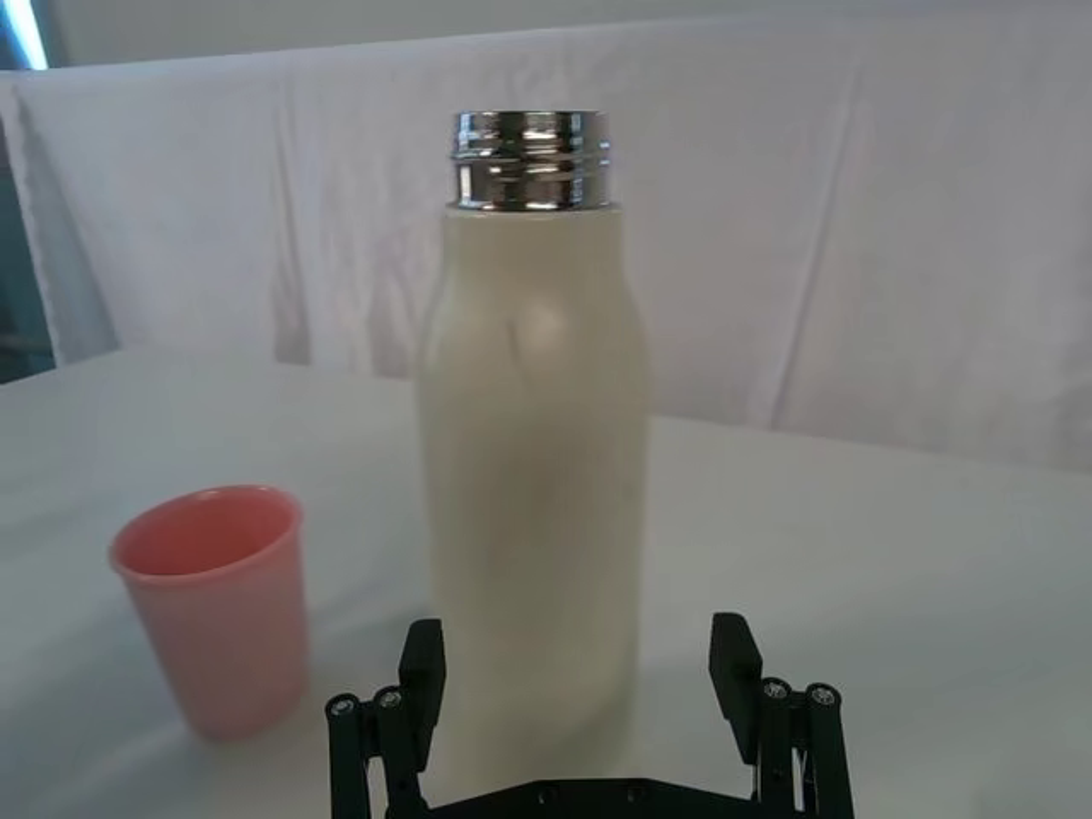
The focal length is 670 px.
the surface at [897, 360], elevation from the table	0.056m
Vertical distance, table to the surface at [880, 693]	0.000m
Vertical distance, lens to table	0.218m
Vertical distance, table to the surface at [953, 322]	0.090m
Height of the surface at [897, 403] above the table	0.020m
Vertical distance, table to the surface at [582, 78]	0.268m
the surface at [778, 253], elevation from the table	0.135m
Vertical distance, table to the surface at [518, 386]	0.164m
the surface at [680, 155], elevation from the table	0.208m
